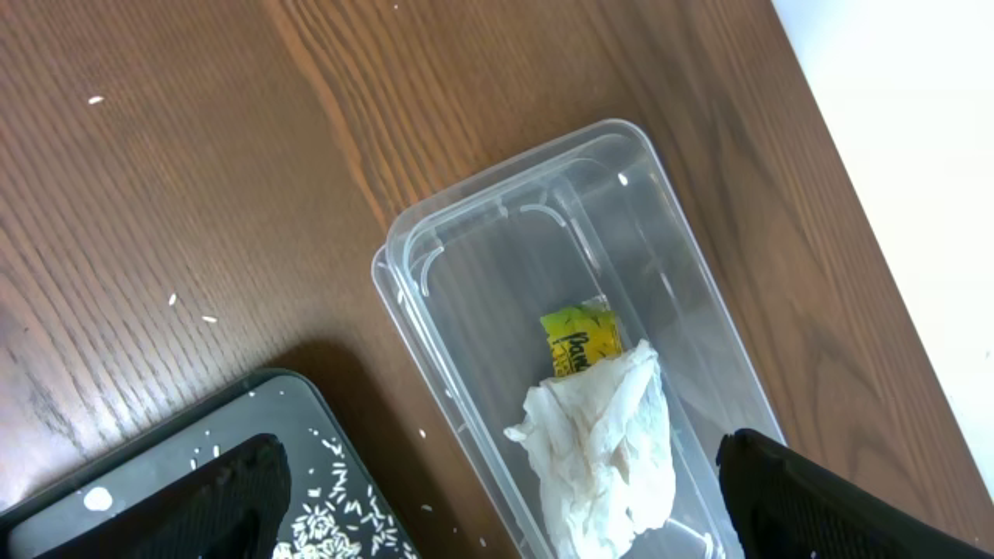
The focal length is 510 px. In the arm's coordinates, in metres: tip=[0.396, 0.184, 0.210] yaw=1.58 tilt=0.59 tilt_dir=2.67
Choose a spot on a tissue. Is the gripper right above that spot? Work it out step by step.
Tissue: at (592, 434)
Spot straight below the gripper: (387, 355)
Offset right in the image ≈ 0.116 m
Offset up in the image ≈ -0.044 m
Image right, in the arm's axes = (cos(yaw), sin(yaw)) = (cos(1.58), sin(1.58)) = (-0.009, 1.000)
Image up, in the arm's axes = (-sin(yaw), cos(yaw)) = (-1.000, -0.009)
Move = offset right · image right + offset up · image up = 0.116 · (-0.009, 1.000) + (-0.044) · (-1.000, -0.009) = (0.043, 0.116) m
Goal = tip + move = (0.396, 0.184) + (0.043, 0.116) = (0.439, 0.300) m
Length of the move = √(0.043² + 0.116²) = 0.124 m
Lined up (within 0.02 m)? 0.124 ≥ 0.02, so no
